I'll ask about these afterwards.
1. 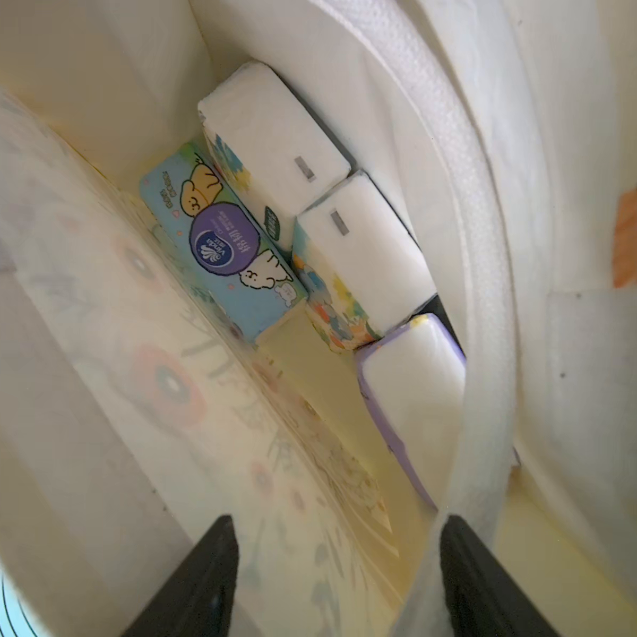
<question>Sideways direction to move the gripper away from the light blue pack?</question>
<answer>right</answer>
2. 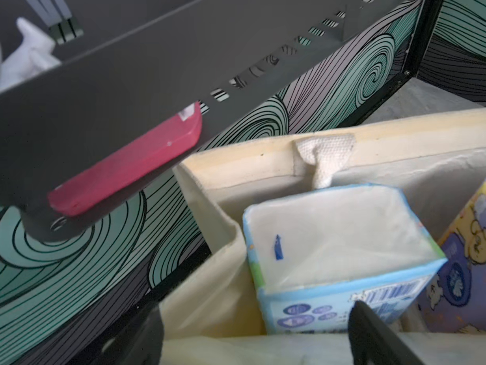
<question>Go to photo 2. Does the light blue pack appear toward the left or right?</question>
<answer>right</answer>
